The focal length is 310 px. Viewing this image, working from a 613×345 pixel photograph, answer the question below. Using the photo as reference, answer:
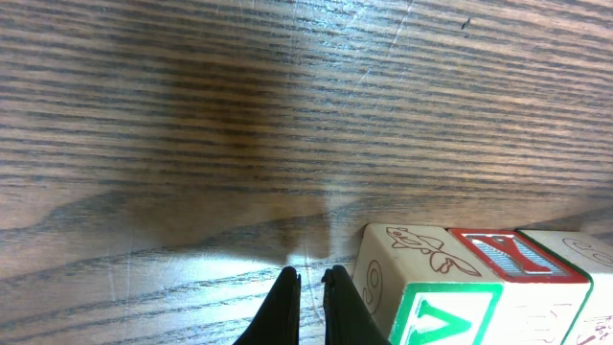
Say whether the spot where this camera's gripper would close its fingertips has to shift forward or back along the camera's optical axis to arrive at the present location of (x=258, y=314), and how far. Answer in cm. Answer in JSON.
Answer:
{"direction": "back", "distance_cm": 2.9}

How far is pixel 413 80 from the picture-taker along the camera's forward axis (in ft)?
0.291

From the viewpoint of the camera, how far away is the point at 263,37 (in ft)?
0.258

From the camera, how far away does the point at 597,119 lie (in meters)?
0.103

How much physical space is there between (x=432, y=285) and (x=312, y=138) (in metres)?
0.050

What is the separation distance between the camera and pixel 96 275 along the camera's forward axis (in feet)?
0.307

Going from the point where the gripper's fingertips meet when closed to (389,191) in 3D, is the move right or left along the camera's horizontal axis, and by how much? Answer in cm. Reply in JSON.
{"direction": "right", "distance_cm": 2.7}

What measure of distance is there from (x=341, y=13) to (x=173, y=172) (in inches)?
2.44

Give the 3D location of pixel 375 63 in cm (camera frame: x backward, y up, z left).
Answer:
(-8.6, 3.0, -1.9)

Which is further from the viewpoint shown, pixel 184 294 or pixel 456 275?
pixel 184 294

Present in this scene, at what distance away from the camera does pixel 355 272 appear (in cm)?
10.6

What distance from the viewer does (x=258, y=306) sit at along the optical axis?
0.107 metres

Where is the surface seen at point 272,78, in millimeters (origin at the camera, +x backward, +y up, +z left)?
(-82, 25, 9)

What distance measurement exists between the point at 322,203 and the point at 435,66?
52 millimetres

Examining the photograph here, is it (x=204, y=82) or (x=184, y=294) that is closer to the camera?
(x=204, y=82)

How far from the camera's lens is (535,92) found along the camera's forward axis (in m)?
0.096

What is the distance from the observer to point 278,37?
79 mm

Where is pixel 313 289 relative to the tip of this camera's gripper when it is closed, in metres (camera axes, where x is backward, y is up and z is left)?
(-0.014, -0.007, -0.003)

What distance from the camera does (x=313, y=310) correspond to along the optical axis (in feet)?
0.367

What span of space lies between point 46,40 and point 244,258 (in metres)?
0.076

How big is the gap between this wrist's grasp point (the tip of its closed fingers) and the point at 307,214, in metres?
0.021

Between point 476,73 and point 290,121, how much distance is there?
0.057m

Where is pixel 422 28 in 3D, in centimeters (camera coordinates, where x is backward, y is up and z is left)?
(-8.4, 4.0, -3.1)

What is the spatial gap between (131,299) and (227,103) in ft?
0.230
